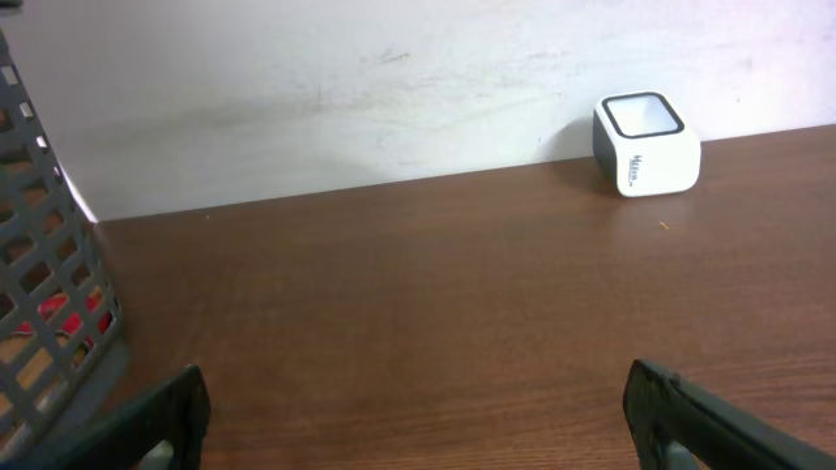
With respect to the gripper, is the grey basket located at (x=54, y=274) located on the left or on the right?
Left
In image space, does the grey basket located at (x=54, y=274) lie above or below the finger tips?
Above
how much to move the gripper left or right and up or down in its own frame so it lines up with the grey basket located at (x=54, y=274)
Left 25.6 centimeters, then down 8.2 centimeters
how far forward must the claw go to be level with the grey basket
Approximately 18.0 centimeters
